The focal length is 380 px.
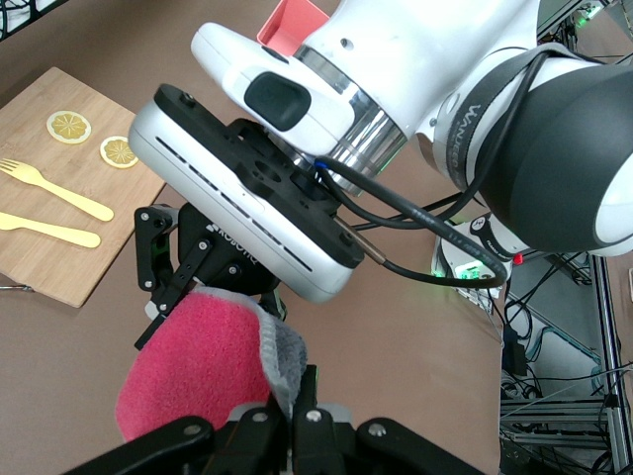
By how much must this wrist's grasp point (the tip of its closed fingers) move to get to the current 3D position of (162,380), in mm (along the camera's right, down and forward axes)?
(-58, -2, 1)

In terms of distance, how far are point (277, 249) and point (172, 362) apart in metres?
0.07

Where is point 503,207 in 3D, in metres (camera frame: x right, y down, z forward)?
(0.104, -0.020, 0.216)

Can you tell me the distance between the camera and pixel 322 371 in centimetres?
70.6

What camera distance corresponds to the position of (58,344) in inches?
20.21

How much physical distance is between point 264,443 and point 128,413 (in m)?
0.09

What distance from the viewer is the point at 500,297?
3.504 ft

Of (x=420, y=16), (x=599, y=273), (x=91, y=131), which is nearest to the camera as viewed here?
(x=420, y=16)

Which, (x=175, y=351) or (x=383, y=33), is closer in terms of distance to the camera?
(x=175, y=351)

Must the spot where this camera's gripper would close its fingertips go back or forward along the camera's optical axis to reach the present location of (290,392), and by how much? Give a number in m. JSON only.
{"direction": "back", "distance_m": 0.030}

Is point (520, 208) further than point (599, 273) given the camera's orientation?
No

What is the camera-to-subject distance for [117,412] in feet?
0.53

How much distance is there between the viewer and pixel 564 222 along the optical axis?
0.20 metres

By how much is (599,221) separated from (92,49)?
846mm

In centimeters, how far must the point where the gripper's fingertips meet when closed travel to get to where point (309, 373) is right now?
1.6

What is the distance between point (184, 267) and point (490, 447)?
2.904 feet

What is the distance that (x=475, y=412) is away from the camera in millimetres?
863

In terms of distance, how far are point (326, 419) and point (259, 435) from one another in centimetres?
2.2

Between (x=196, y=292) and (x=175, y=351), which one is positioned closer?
(x=175, y=351)

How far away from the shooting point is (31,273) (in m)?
0.52

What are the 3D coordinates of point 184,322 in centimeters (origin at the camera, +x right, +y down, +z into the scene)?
(-6.4, 3.8, 18.2)

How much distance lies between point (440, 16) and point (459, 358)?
85.2cm

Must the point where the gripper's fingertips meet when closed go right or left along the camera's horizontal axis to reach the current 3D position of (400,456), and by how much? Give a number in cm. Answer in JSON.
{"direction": "right", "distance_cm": 3.1}

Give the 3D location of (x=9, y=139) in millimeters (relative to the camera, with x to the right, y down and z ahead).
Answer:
(-466, -154, 571)

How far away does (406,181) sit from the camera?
1.06 metres

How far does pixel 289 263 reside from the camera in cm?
19.8

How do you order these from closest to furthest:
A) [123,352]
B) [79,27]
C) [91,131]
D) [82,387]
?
[82,387]
[123,352]
[91,131]
[79,27]
